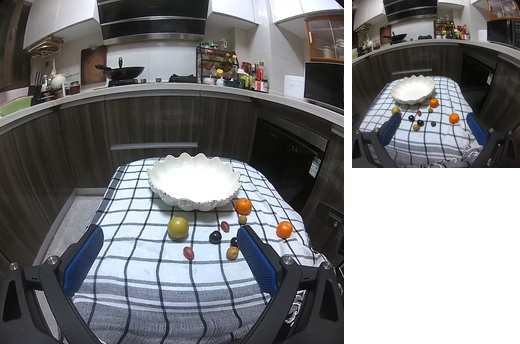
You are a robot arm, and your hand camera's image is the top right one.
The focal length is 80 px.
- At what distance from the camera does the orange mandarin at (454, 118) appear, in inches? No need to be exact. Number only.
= 12
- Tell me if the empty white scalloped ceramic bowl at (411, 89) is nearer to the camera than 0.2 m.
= No.
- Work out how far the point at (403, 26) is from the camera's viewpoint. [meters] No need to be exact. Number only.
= 1.12
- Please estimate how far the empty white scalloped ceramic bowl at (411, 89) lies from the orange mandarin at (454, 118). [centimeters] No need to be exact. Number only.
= 36
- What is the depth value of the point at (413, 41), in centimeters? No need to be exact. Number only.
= 82
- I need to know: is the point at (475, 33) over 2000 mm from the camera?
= No.
